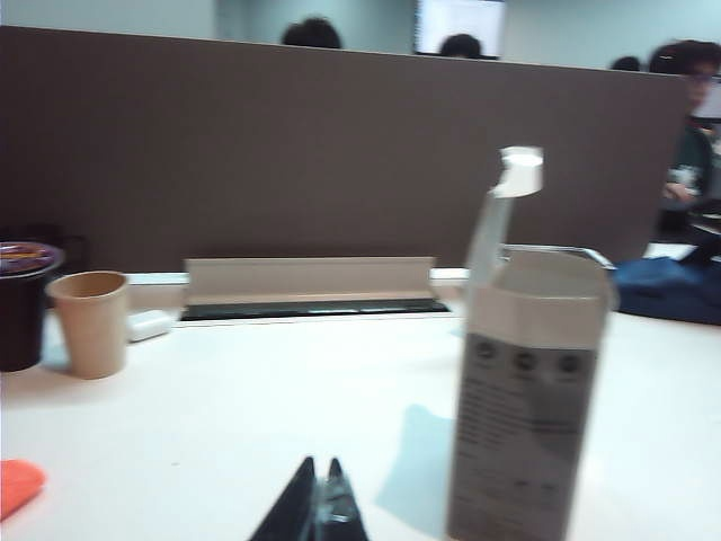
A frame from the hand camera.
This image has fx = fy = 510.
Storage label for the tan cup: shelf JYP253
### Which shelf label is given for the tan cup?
The tan cup goes on shelf JYP253.

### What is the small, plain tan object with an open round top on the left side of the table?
It is a paper cup.

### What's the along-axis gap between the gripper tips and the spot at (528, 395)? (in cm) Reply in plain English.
The remaining forward travel before the fingers are even with the spot at (528, 395) is 16.0cm.

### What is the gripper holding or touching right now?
Nothing

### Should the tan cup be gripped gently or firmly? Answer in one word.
Gently

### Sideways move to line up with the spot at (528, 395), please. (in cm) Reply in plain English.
Relative to the jaws, the side-to-side position of the spot at (528, 395) is 9.9cm to the right.

